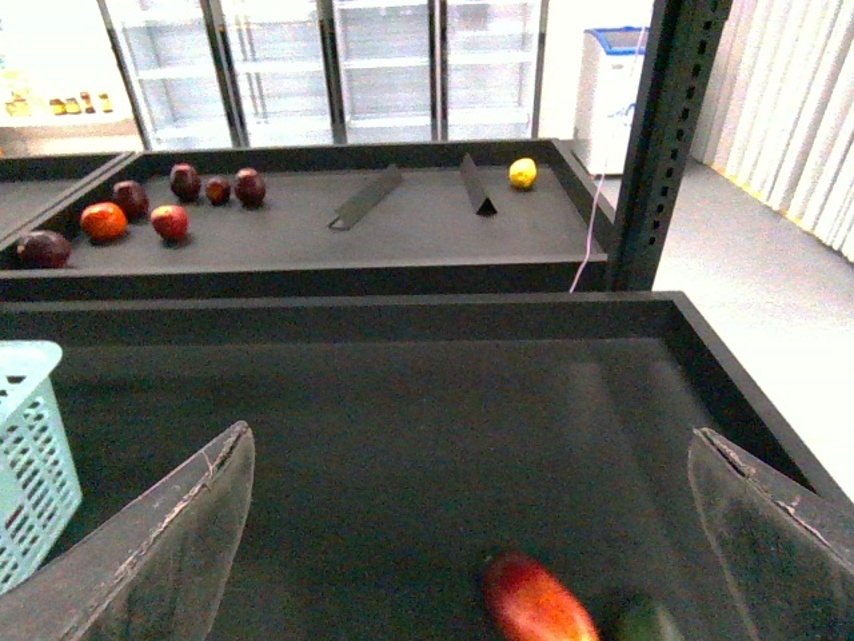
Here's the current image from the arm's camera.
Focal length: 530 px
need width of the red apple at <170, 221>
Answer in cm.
7.6 cm
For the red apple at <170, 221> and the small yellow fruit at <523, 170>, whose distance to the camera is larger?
the small yellow fruit
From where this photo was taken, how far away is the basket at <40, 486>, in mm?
499 mm
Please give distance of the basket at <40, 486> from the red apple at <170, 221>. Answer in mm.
767 mm
